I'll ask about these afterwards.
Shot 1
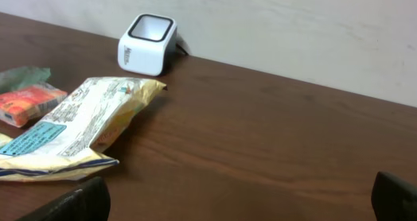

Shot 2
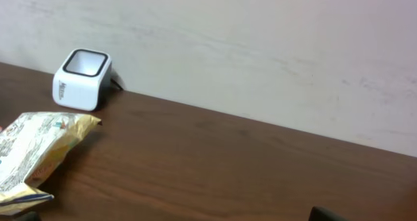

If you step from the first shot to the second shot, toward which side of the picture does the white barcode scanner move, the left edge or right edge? left edge
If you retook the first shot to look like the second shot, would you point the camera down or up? up
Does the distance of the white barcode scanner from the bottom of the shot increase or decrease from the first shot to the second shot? decrease
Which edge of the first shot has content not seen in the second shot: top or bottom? bottom
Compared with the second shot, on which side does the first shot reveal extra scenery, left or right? left
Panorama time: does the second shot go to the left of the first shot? no
